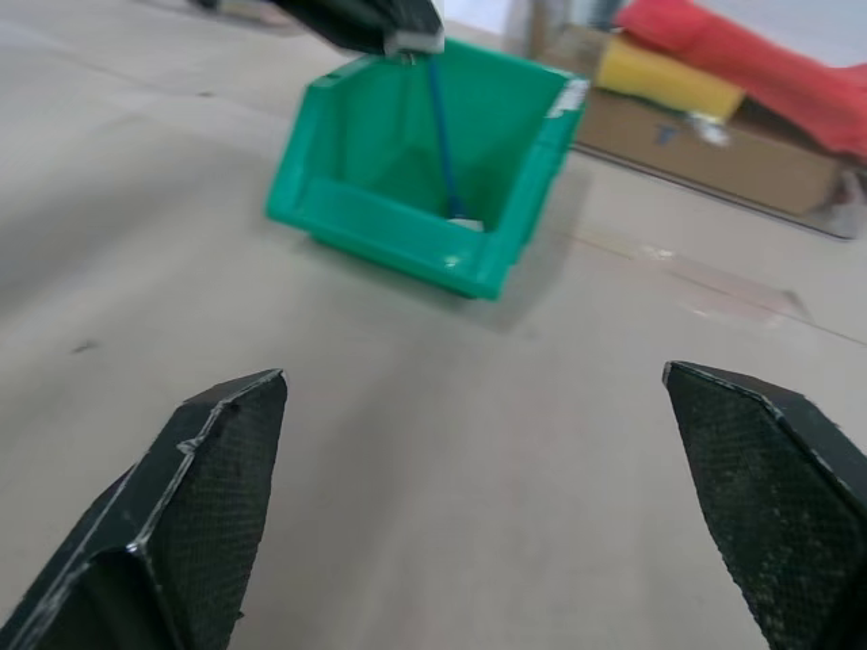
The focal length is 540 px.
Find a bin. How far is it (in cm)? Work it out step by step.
Position in the image: (408, 256)
Edges: (301, 104), (548, 196)
Apparent span = sqrt((548 - 301)^2 + (196 - 104)^2) = 264 px
Physical span: about 11.9 cm
Distance from the camera = focal length * physical span / apparent span = 540 * 11.9 / 264 = 24.3 cm
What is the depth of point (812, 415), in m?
0.070
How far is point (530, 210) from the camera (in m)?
0.237
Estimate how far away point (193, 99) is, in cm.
37.5
